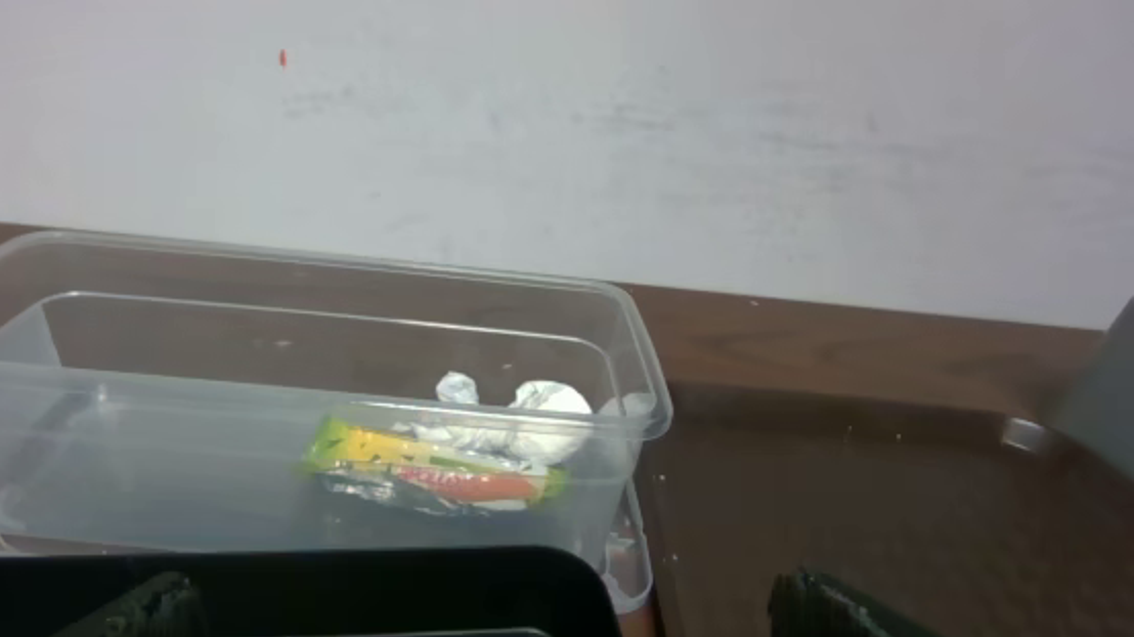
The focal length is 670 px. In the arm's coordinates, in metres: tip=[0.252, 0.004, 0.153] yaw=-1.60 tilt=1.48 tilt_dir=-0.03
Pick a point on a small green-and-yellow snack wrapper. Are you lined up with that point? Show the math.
Small green-and-yellow snack wrapper: at (428, 470)
Going straight down, the gripper lands: below the picture
Gap right in the picture ≈ -0.012 m
Gap up in the picture ≈ 0.140 m
Picture right, in the arm's axes = (cos(yaw), sin(yaw)) = (cos(-1.60), sin(-1.60)) = (-0.029, -1.000)
Picture up, in the arm's axes = (-sin(yaw), cos(yaw)) = (1.000, -0.029)
Move = gap right × picture right + gap up × picture up = -0.012 × (-0.029, -1.000) + 0.140 × (1.000, -0.029) = (0.140, 0.008) m
Target = tip + move = (0.252, 0.004) + (0.140, 0.008) = (0.392, 0.012) m
Distance to move = √(0.140² + 0.008²) = 0.140 m
Lined up (within 0.02 m)? 0.140 ≥ 0.02, so no
